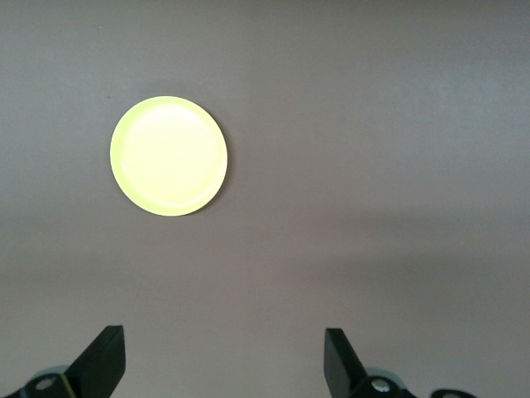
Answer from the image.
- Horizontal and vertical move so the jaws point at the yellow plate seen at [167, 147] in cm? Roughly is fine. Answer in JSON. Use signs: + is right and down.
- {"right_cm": -12, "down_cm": -12}
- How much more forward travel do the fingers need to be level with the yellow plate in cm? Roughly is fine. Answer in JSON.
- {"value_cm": 38}
